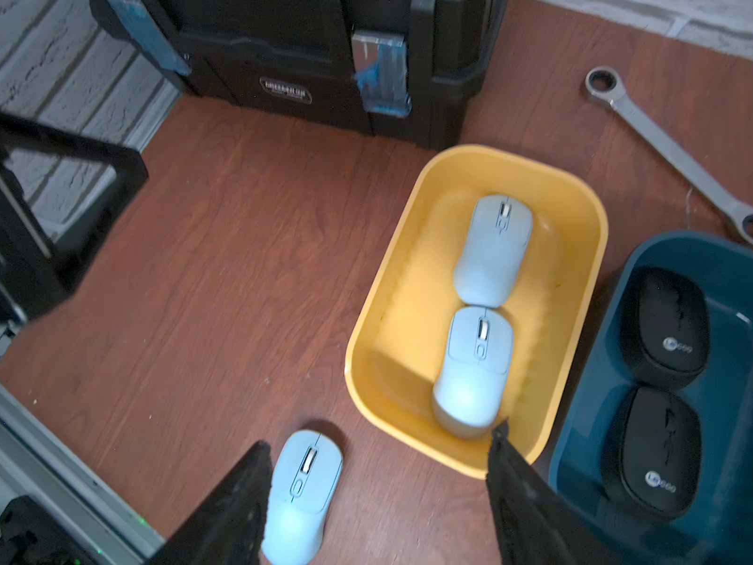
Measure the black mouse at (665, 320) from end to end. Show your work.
Real span ≈ 9.8 cm
Endpoints: (663, 389), (668, 270)
Span in pixels = √((668 − 663)² + (389 − 270)²) = 119 px
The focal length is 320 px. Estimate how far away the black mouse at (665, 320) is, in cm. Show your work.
Distance = focal length × real span ÷ span in pixels = 320 × 9.8 ÷ 119 = 26.4 cm
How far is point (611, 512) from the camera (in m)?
0.27
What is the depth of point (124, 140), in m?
0.46
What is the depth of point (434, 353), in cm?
31.6
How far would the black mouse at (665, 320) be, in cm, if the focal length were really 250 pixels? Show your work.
Distance = focal length × real span ÷ span in pixels = 250 × 9.8 ÷ 119 = 20.6 cm
